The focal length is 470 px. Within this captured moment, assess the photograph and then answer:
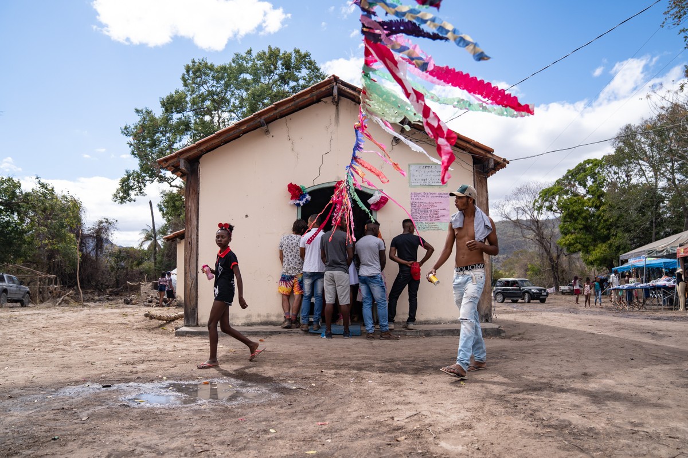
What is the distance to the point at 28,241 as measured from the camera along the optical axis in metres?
23.6

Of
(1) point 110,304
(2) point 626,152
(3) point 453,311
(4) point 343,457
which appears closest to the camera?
(4) point 343,457

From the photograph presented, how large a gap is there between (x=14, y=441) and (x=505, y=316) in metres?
12.1

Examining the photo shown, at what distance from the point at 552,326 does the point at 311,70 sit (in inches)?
788

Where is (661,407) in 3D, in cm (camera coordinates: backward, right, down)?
(-357, 242, 136)

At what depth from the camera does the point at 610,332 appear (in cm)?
824

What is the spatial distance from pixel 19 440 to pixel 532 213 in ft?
132

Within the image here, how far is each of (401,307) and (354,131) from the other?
3.45m

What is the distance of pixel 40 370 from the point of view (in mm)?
5199

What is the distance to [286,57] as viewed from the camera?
24.8 m

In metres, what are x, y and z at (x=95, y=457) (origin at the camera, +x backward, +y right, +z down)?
(-2.72, -1.44, 1.33)

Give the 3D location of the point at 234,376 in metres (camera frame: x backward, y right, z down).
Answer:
(-4.87, -1.14, 1.54)

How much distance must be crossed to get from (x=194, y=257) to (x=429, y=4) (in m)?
6.91

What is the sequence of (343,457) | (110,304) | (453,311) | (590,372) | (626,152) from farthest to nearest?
1. (626,152)
2. (110,304)
3. (453,311)
4. (590,372)
5. (343,457)

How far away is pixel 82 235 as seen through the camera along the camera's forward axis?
90.9 feet

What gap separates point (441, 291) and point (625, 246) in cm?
2769

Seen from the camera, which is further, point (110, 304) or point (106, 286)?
point (106, 286)

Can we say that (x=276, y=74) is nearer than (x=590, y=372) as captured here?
No

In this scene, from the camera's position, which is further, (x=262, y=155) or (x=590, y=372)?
(x=262, y=155)

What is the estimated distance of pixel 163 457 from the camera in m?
2.73

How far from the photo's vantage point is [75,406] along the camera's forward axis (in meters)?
3.73

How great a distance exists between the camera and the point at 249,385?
4.50m

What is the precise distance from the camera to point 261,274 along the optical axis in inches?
339
